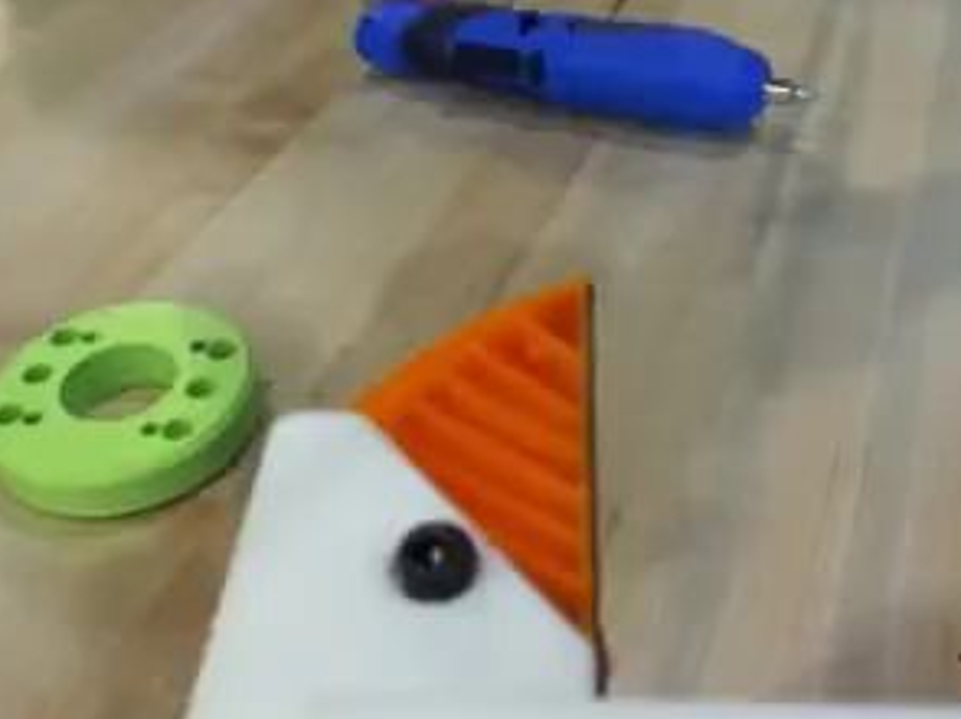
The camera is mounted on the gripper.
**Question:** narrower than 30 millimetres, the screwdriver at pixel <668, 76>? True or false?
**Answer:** false

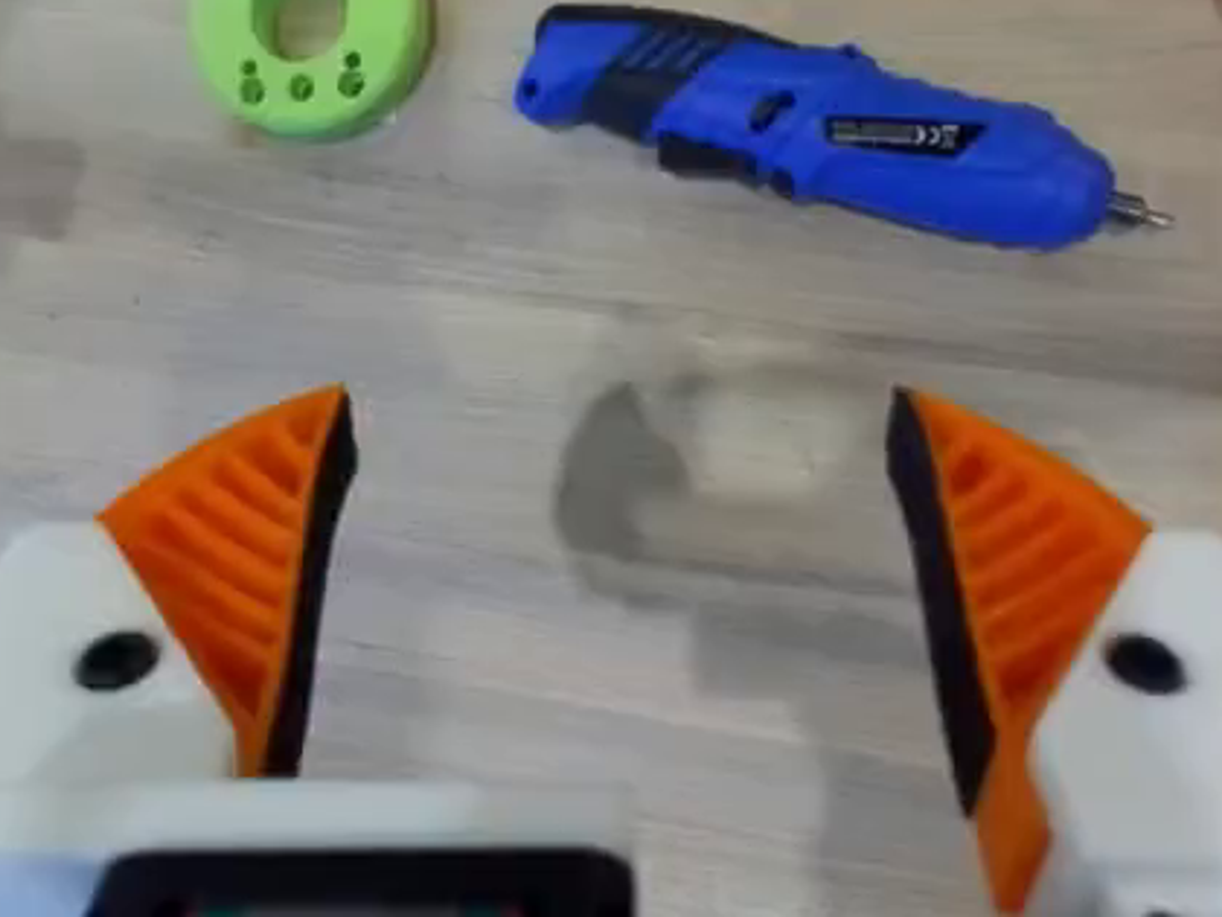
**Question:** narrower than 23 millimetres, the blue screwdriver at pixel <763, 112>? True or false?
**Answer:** false

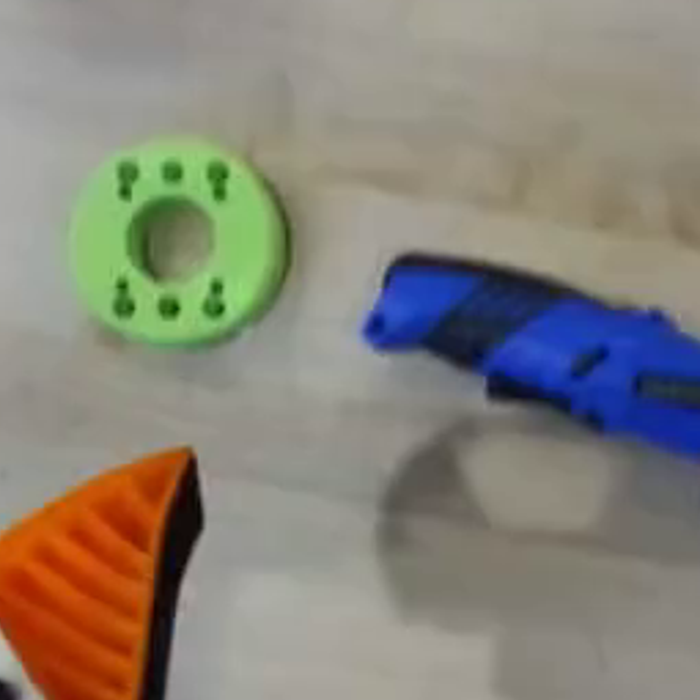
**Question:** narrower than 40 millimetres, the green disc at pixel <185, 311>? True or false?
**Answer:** false

